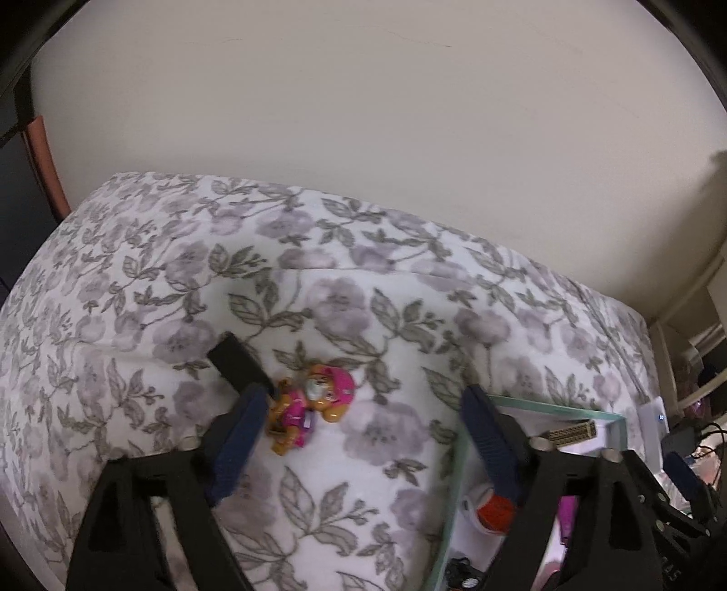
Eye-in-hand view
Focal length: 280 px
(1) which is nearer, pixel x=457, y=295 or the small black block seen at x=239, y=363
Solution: the small black block seen at x=239, y=363
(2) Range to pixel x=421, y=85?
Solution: about 0.252 m
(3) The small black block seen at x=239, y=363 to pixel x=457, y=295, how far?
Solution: about 0.235 m
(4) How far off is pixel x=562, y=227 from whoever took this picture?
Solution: about 0.325 m
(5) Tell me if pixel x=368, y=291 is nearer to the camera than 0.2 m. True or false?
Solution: false
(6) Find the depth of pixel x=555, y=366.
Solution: about 0.264 m
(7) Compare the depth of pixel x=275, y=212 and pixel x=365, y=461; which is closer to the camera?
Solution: pixel x=365, y=461
